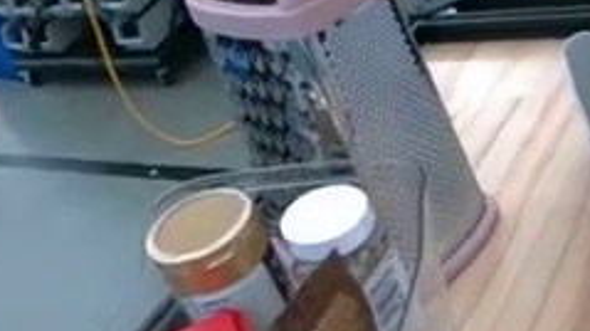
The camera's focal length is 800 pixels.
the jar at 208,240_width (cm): 5
